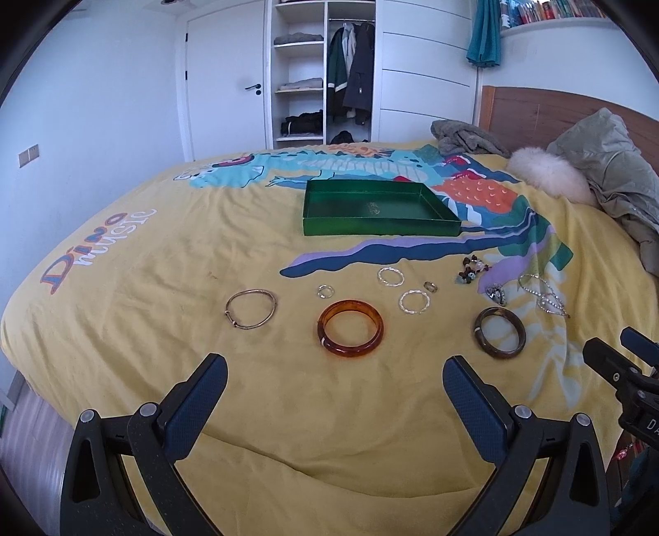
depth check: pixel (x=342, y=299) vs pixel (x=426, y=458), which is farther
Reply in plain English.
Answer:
I think pixel (x=342, y=299).
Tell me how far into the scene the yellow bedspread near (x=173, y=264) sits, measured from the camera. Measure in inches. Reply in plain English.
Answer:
The camera is 14.5in from the yellow bedspread near (x=173, y=264).
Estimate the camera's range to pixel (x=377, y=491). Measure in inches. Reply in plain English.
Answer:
Pixel (x=377, y=491) sits about 6.0in away.
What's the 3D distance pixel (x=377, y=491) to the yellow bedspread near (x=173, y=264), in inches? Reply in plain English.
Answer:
~16.8in
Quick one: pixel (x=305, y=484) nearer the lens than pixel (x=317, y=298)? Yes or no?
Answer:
yes
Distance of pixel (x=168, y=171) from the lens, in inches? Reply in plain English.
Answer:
Roughly 40.3in from the viewpoint.
